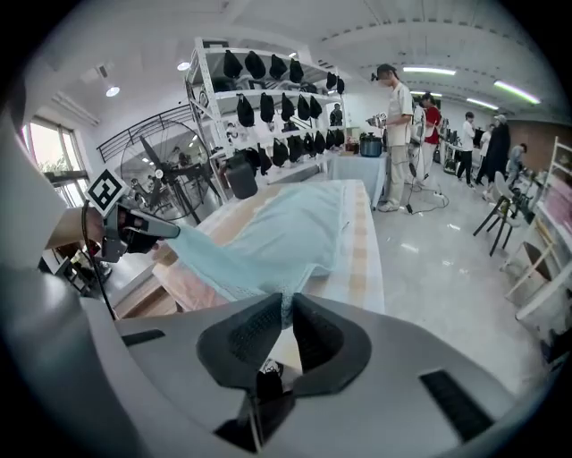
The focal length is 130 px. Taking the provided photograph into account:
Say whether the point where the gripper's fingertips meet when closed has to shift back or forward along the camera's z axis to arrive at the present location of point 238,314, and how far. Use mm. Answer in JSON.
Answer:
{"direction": "back", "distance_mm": 38}

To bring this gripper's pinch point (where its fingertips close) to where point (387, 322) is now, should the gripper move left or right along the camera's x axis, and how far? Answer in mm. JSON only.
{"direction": "right", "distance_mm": 60}

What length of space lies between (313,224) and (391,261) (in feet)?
3.433

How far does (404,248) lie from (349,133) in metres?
5.294

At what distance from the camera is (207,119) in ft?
3.512

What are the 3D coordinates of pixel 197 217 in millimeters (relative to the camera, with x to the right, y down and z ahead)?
(-870, -83, 1130)

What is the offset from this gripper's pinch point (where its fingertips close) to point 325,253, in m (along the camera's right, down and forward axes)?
(0.091, 0.009, 0.191)

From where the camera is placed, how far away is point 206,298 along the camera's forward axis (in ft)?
0.845

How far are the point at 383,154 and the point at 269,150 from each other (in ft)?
4.497

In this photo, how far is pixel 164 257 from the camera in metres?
0.350

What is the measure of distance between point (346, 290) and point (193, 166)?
1.228 meters

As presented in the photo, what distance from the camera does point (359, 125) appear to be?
4078mm

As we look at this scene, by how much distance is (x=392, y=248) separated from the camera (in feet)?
3.535

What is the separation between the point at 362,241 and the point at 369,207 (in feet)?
0.552

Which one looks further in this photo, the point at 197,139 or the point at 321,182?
the point at 197,139

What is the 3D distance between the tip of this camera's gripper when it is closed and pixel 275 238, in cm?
27.5

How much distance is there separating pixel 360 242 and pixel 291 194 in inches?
15.24

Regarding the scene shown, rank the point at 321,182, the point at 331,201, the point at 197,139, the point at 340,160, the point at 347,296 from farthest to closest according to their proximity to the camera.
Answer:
the point at 340,160 > the point at 197,139 > the point at 321,182 > the point at 331,201 > the point at 347,296

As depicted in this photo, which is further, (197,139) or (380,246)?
(380,246)

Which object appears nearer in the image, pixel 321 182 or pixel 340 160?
pixel 321 182

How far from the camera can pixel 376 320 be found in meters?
0.058

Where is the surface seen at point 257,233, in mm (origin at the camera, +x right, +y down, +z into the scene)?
(-97, 20, 414)

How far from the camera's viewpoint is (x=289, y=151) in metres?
1.267

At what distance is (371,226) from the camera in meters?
0.330

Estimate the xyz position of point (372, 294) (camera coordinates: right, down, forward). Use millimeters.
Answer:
(146, 119, 199)

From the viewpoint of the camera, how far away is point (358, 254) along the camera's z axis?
0.273 meters

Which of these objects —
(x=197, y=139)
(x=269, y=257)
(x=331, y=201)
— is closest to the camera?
(x=269, y=257)
